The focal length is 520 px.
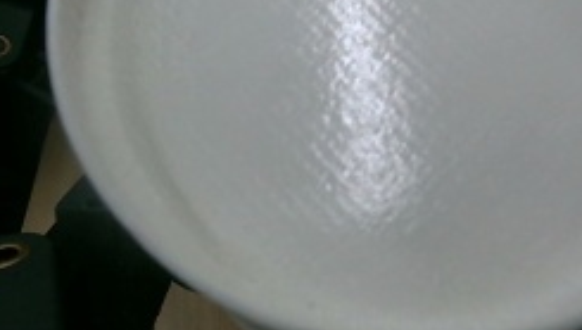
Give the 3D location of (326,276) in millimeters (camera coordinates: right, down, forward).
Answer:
(5, 16, 78)

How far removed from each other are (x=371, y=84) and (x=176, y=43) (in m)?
0.034

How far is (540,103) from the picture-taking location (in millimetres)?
84

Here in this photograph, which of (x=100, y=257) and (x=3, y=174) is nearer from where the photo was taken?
(x=100, y=257)

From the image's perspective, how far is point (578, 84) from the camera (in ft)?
0.277

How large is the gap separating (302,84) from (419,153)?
2.2cm

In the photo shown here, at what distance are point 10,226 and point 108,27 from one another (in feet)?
1.017

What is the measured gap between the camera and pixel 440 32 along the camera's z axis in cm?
8.8

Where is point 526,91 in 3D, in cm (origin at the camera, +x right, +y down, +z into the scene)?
(3.9, -1.2, 8.5)

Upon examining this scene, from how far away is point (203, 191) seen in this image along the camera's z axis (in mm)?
83

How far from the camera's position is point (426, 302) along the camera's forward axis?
7.6cm

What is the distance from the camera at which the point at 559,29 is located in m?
0.087

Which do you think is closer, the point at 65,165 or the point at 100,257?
the point at 100,257

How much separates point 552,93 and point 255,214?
5.3cm

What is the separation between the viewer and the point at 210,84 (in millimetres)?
88

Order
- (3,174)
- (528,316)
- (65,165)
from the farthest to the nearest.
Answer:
(3,174) > (65,165) > (528,316)

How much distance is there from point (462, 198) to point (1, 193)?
370 mm

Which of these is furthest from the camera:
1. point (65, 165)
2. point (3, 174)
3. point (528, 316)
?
point (3, 174)

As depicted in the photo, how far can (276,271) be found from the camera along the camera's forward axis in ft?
0.257

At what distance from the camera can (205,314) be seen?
22.0cm

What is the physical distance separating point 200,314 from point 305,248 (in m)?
0.155

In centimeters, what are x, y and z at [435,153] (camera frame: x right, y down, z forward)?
(2.3, -0.2, 8.3)
